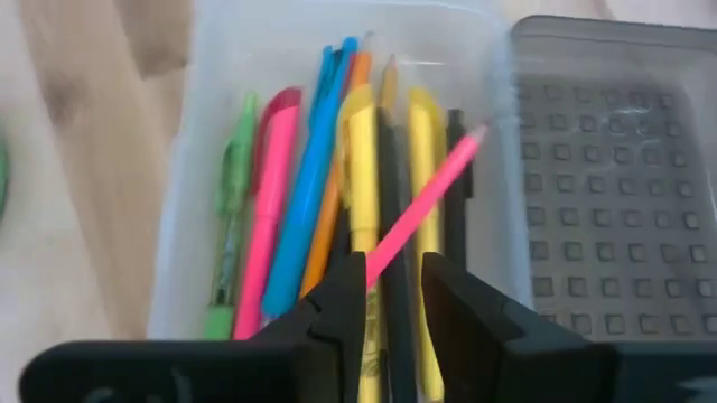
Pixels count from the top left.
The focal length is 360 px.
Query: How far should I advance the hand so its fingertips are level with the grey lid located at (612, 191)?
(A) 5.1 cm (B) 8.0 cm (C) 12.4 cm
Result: B
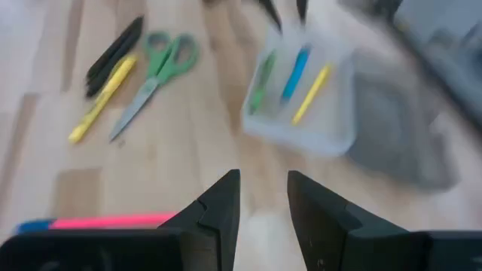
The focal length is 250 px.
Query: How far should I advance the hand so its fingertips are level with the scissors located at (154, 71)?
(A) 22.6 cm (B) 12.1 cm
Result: A
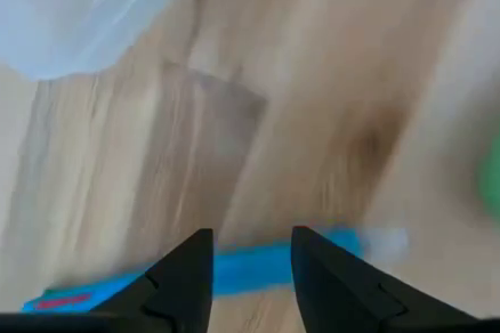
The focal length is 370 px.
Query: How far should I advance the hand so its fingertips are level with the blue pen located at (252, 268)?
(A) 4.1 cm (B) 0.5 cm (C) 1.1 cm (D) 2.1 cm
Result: D
